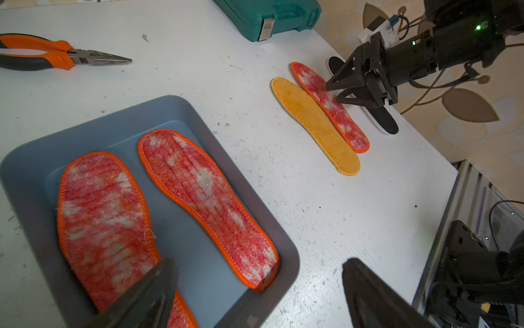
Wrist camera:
- Were the photo printed and hung upside down on a wall, which of the red-speckled insole at 182,170 or the yellow insole at 299,104 would be seen nearer the floor?
- the yellow insole
- Suppose a pointer is wrongly resting on the yellow insole at 299,104 instead of the red-speckled insole at 182,170. To fix it, should it slide right or left in the picture?
- left
- Suppose two grippers wait at opposite side edges of the image. Which one, right or left, has the shorter reach to the red insole at 106,237?
- left
- Does nudging the red insole at 106,237 on its right side, as the camera sees it, move it closer or farther, relative to the yellow insole at 299,104?
- farther
- Suppose the image is rotated 180 degrees. Which of the red-speckled insole at 182,170 or the yellow insole at 299,104 would end up nearer the bottom edge?
- the yellow insole
- Moving straight at a fixed speed, which of the red insole at 106,237 or the yellow insole at 299,104 would take the camera fewer seconds to touch?
- the red insole
